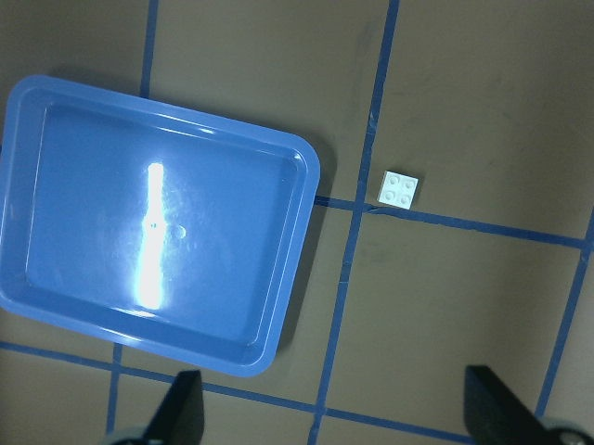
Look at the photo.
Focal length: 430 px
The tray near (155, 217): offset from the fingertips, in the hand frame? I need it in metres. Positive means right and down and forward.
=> -0.172, -0.028, +0.325
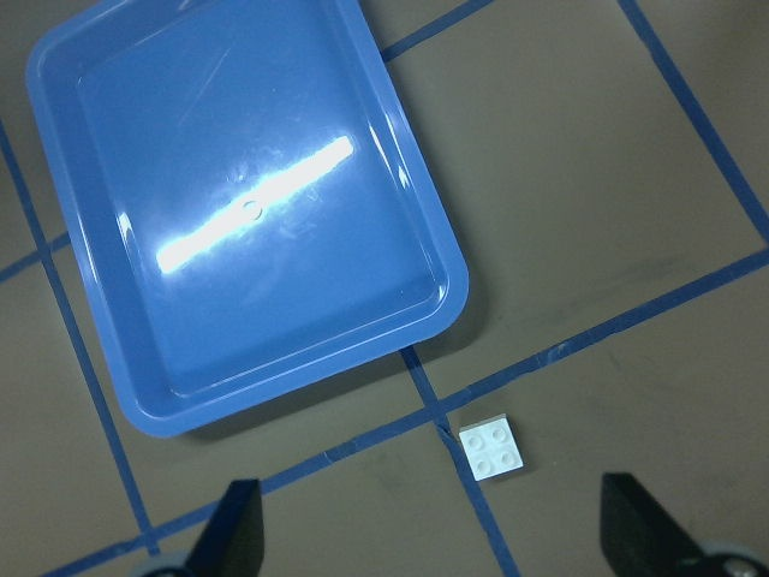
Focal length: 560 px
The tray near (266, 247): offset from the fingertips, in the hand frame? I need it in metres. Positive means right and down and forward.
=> -0.103, -0.060, +0.265
